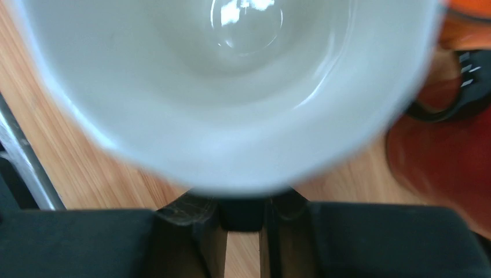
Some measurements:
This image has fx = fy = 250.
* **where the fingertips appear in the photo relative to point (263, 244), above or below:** above
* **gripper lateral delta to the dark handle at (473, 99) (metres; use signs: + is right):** 0.091
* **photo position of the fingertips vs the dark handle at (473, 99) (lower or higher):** lower
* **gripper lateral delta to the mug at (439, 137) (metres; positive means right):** 0.102
